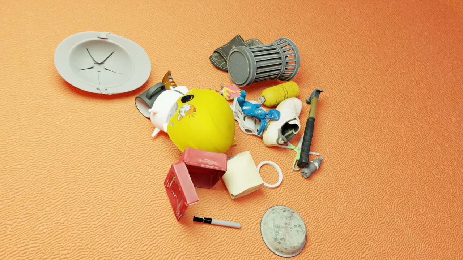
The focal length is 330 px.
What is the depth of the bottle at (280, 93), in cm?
124.0
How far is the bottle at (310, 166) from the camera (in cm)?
115.3
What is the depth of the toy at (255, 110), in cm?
109.9
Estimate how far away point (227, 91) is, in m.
1.171
